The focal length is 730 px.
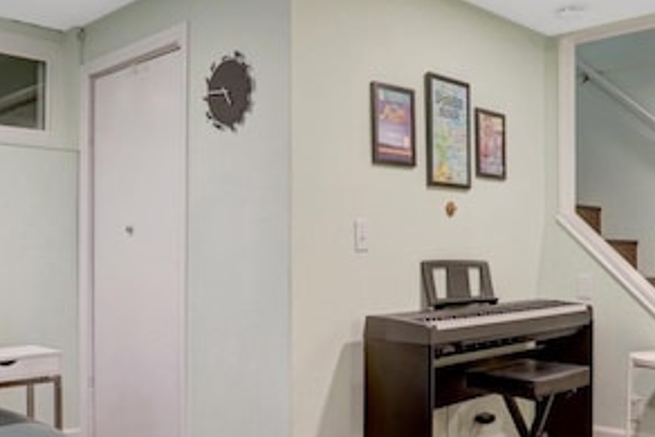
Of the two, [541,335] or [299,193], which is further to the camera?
[541,335]

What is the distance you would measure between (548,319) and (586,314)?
39 cm

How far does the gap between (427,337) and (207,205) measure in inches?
45.0

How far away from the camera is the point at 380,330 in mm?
2969

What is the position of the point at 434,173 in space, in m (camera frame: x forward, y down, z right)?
(3.52, -0.20, 0.50)

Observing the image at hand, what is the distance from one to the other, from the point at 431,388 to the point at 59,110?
2624mm

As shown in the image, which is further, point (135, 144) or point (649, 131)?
point (649, 131)

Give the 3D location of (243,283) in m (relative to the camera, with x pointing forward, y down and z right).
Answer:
(3.02, 0.28, -0.35)

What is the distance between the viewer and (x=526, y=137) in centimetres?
422

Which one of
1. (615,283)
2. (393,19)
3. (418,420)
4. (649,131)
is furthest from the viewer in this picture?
(649,131)

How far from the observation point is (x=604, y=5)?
12.8ft

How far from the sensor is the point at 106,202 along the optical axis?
3934mm

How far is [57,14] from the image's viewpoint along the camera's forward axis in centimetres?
388

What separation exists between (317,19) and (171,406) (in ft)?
6.14

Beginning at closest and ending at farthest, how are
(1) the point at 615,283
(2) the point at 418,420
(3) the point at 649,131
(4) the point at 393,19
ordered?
1. (2) the point at 418,420
2. (4) the point at 393,19
3. (1) the point at 615,283
4. (3) the point at 649,131

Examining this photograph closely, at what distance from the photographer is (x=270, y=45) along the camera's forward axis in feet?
9.75

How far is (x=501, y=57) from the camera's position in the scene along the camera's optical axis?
159 inches

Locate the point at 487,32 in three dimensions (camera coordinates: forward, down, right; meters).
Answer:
(3.95, -0.94, 0.82)

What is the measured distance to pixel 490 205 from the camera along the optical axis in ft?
12.8

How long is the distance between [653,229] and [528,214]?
126 centimetres

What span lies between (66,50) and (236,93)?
5.15 feet

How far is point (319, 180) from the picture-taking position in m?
2.97

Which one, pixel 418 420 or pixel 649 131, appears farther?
pixel 649 131
